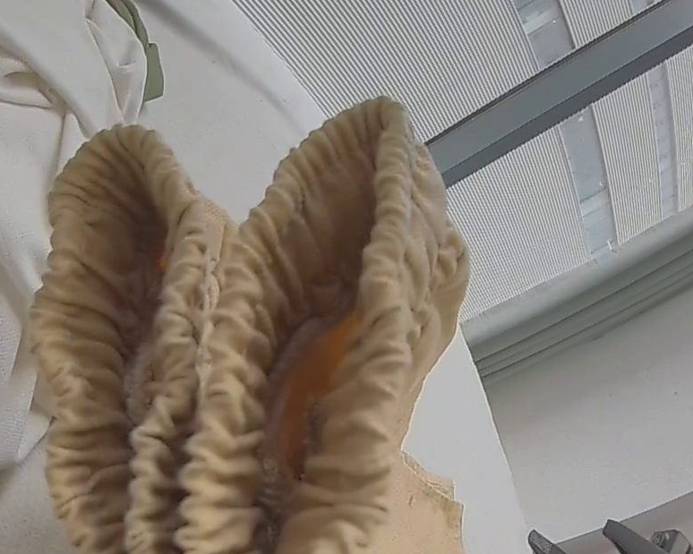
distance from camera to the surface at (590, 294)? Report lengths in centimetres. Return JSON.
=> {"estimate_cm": 186.2}
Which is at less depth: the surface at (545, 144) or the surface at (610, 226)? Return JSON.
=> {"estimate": "surface at (545, 144)"}
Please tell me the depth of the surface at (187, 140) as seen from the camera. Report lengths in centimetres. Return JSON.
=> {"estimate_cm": 31.0}
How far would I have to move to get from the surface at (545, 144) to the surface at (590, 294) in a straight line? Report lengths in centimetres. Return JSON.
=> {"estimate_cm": 69.6}
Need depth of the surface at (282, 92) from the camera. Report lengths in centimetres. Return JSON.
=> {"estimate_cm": 70.4}
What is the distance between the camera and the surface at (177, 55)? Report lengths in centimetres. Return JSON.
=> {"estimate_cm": 38.3}
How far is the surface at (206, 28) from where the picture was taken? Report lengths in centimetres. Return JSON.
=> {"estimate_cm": 53.6}
